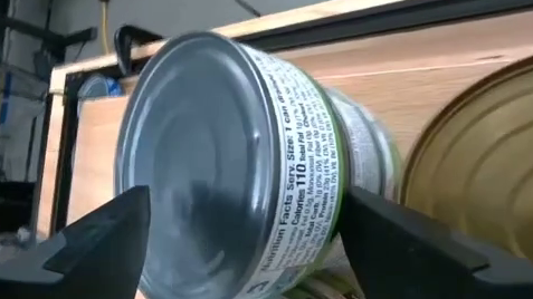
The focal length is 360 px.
Question: The silver lid located at column 198, row 142, left or right of the fingertips, and how much, in mm? Number only. Positive means right.
Answer: -15

Question: Am I, at my fingertips, closer than 200 millimeters to the tin located at column 483, row 174?
Answer: yes

Question: What vertical offset, in the gripper frame, lies between the silver lid located at column 198, row 142 and the gripper's approach axis, in mm? Number only. Count down as positive.
Answer: -17

